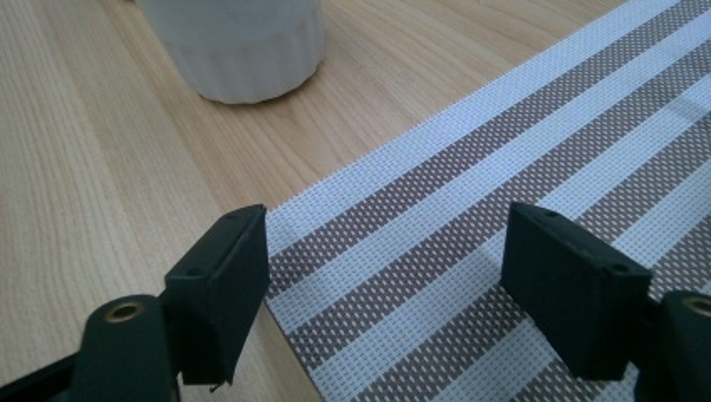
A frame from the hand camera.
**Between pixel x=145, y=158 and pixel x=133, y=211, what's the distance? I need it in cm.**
2.3 centimeters

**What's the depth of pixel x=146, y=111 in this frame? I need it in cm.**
14.7 centimeters

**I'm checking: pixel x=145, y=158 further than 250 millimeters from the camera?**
no

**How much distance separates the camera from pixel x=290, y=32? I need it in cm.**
12.5 centimeters

